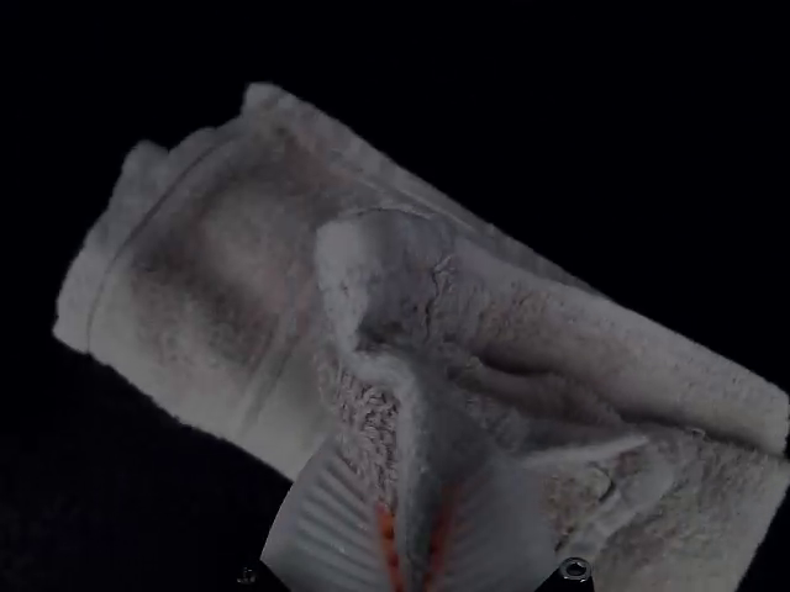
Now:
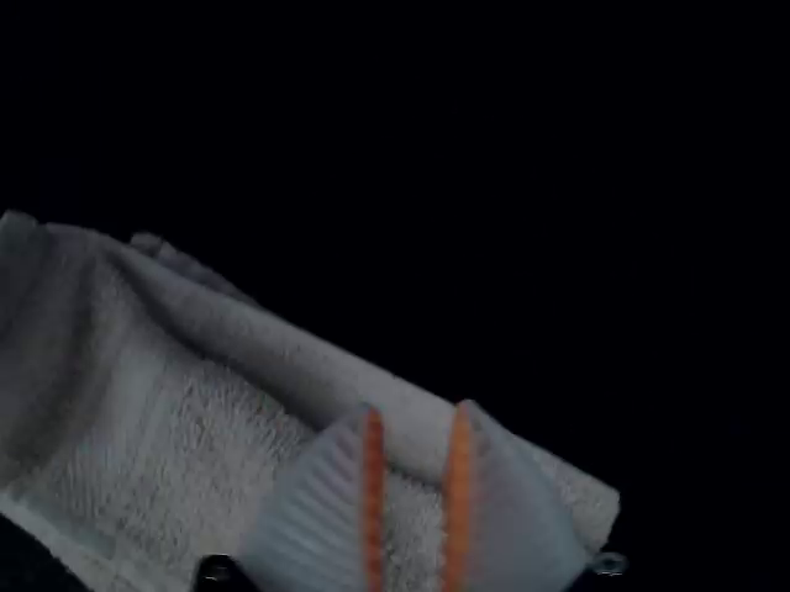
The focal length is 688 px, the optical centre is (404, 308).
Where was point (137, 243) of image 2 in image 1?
[259, 95]
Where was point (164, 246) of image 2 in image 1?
[289, 98]
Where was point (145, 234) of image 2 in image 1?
[265, 87]
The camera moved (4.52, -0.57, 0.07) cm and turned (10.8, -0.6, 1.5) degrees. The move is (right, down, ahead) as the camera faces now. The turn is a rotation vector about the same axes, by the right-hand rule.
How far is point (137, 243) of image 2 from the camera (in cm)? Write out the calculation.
In image 1: (259, 95)
Lens distortion: too large to triangulate
Depth: about 21.8 cm
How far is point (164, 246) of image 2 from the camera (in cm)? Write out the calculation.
In image 1: (289, 98)
Lens distortion: too large to triangulate
Depth: about 22.0 cm
